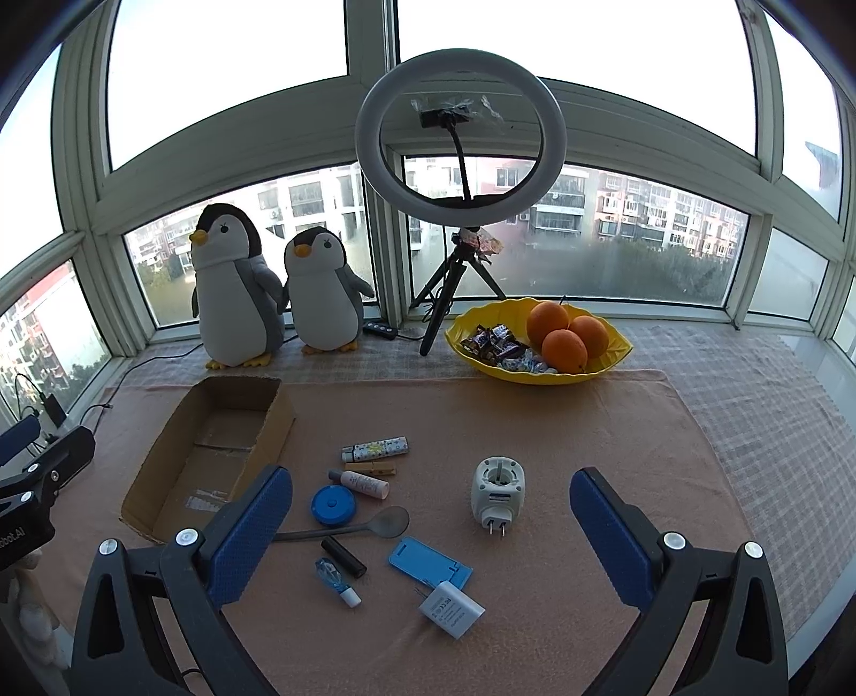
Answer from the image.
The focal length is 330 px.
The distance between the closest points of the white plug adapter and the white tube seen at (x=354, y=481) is 88 mm.
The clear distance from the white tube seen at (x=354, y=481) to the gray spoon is 13 mm.
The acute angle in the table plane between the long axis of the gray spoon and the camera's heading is 87 degrees.
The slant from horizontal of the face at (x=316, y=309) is 83 degrees.
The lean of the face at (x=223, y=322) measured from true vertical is 11 degrees.
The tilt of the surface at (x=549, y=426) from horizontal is 0 degrees.
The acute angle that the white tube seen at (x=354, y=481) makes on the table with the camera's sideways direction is 18 degrees.
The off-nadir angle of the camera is 55 degrees.
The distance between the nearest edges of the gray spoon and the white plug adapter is 64 mm.
